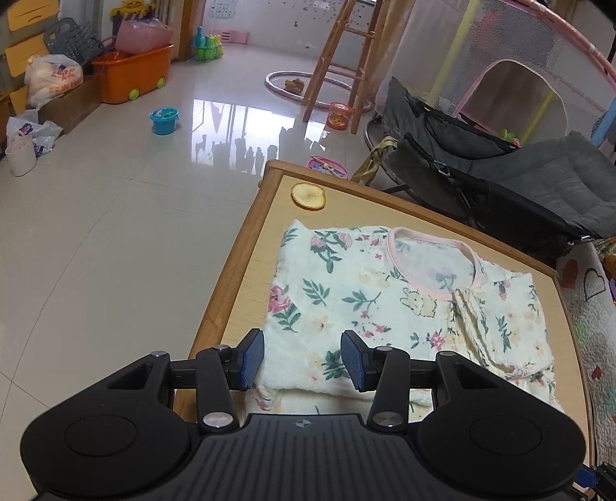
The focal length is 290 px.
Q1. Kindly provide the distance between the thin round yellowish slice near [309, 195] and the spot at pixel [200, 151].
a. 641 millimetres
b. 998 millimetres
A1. b

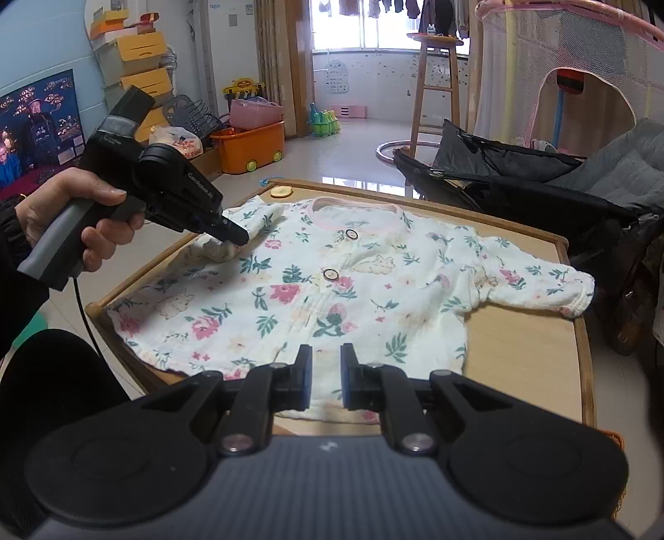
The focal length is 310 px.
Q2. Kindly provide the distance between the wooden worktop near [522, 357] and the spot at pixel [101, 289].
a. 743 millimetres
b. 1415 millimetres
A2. b

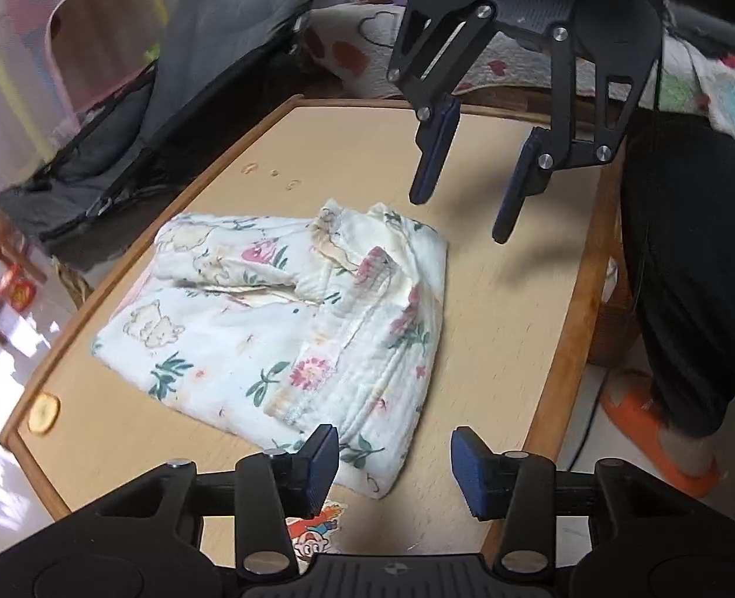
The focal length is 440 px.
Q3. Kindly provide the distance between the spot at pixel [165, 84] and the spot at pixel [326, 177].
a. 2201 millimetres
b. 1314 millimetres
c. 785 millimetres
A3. c

